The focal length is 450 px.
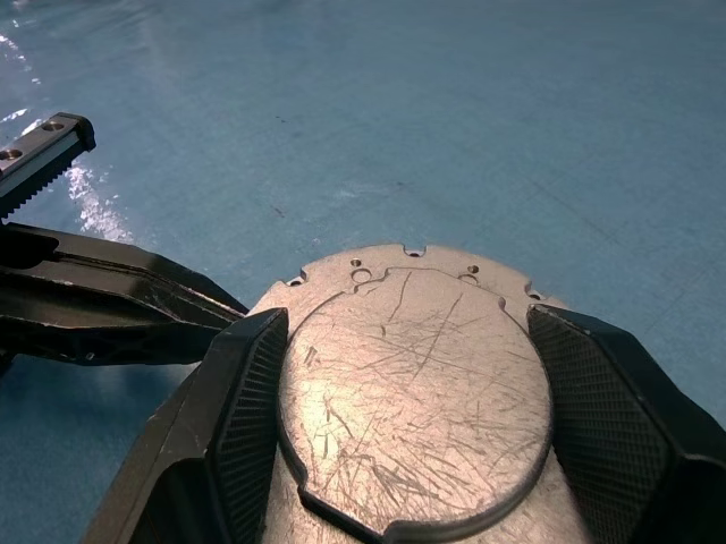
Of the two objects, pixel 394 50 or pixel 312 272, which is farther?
pixel 394 50

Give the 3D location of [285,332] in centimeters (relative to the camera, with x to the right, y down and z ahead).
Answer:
(-1.6, 1.4, 10.1)

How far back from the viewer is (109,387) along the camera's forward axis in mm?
147

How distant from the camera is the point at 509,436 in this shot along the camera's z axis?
0.265 feet

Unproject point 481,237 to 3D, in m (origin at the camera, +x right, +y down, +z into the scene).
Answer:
(0.051, -0.014, 0.186)

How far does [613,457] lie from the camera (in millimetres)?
70

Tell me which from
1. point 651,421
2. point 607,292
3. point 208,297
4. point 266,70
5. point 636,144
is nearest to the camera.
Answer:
point 651,421

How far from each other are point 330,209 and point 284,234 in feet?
0.080

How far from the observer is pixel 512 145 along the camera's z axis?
228 millimetres

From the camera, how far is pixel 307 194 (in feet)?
0.689

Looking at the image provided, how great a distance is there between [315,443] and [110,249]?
7.4cm

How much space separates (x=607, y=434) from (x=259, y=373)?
0.194 feet

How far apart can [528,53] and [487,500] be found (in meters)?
0.301

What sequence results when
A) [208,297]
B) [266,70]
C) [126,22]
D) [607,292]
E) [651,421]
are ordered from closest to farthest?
[651,421], [208,297], [607,292], [266,70], [126,22]

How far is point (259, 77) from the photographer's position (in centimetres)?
30.9

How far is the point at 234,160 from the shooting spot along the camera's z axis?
0.238 meters

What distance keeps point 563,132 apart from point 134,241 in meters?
0.220

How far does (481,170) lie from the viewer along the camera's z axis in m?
0.215

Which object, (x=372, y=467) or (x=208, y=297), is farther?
(x=208, y=297)

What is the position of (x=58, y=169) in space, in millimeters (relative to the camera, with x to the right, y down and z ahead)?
(-95, -33, 141)

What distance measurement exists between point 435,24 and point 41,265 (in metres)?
0.333

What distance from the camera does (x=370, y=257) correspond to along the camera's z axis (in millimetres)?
123
